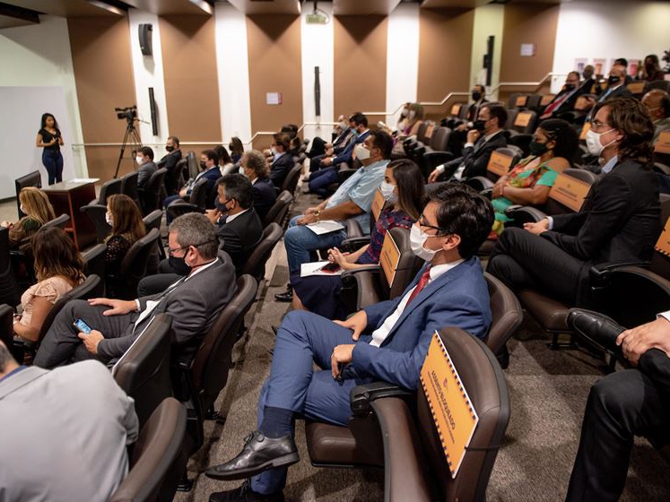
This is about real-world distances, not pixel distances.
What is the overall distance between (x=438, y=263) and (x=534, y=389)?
1149 millimetres

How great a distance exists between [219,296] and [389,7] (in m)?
8.67

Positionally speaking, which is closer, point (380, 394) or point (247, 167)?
point (380, 394)

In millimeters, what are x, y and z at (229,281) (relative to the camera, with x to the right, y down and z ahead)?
(-474, 134, 2156)

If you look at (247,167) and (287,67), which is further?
(287,67)

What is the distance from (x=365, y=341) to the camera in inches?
78.8

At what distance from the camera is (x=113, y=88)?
10.2 meters

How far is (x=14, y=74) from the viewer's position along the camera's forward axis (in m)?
10.5

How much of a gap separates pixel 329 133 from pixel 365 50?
182 centimetres

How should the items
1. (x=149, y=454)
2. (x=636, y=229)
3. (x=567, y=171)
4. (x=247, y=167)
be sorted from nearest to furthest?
1. (x=149, y=454)
2. (x=636, y=229)
3. (x=567, y=171)
4. (x=247, y=167)

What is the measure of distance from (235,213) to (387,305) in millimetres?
1587

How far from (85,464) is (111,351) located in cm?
100

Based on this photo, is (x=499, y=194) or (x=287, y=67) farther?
(x=287, y=67)

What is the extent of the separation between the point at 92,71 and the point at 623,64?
32.1 ft

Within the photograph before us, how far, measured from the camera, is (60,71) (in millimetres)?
10260

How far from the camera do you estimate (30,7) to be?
8.76 meters

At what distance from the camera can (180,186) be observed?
24.5 ft

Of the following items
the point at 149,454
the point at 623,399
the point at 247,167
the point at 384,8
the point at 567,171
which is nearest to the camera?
the point at 149,454

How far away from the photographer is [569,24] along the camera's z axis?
9.68 meters

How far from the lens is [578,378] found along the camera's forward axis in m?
2.49

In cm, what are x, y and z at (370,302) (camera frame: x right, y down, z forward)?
(18, 25, 236)

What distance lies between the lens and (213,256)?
227cm

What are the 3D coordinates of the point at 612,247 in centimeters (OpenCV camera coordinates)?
(129, -1, 220)
